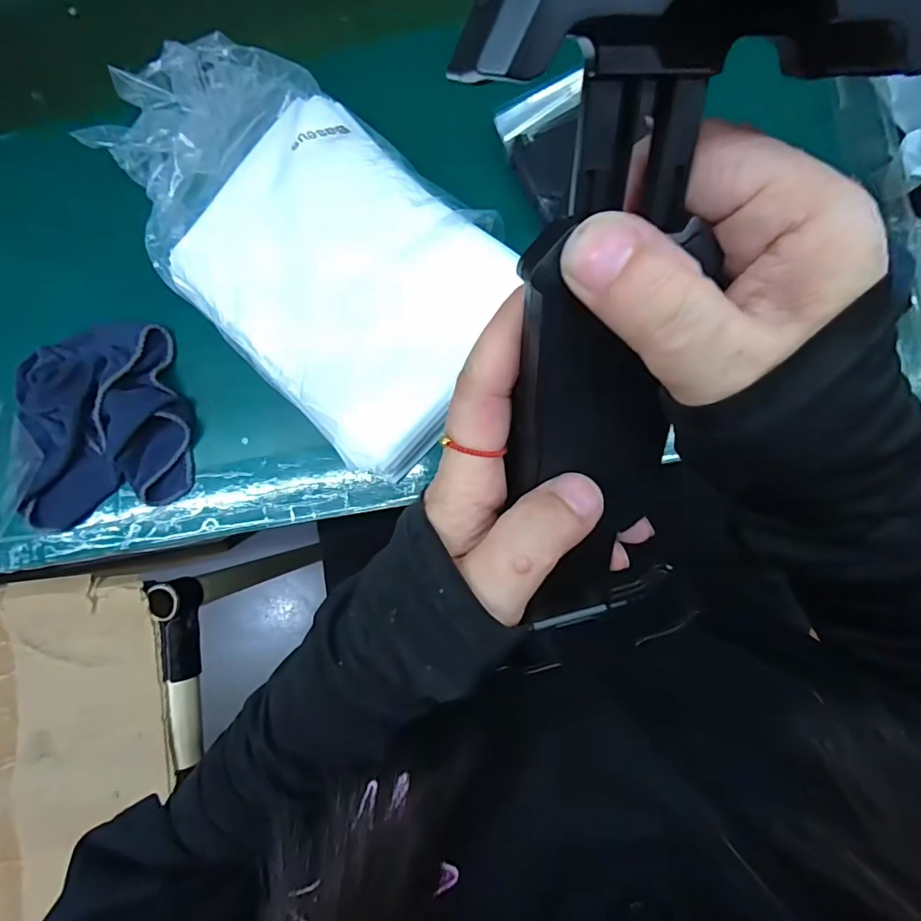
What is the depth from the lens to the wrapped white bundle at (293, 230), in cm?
34.1
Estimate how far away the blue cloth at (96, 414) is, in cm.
36.8
